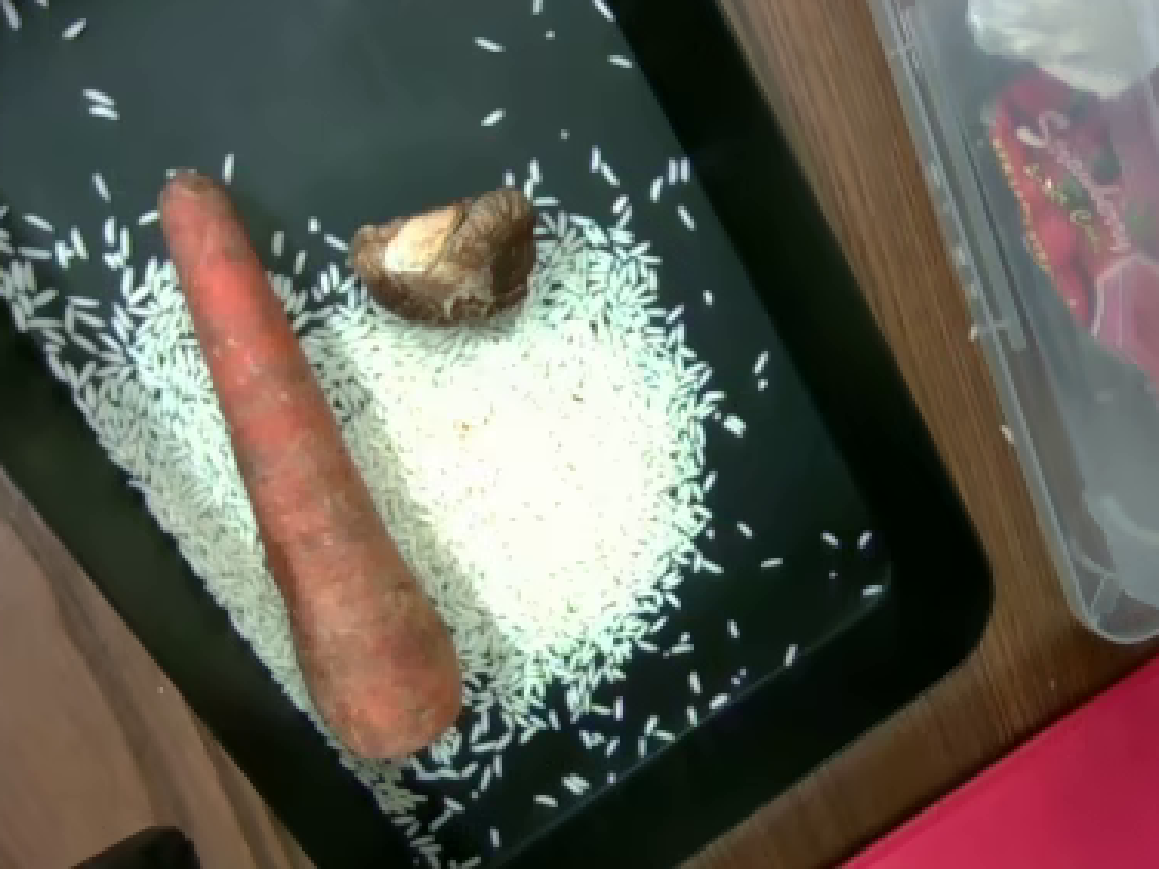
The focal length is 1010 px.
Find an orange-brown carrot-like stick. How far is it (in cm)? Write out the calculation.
Position in the image: (374, 645)
Edges: (164, 233), (421, 746)
Size in pixels = √((421 − 164)² + (746 − 233)²) = 574 px
Real size ≈ 13.2 cm
Distance from the camera = focal length × real size / size in pixels = 1010 × 13.2 / 574 = 23.2 cm
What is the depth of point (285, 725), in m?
0.258
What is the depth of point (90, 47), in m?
0.229
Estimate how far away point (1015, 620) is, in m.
0.329
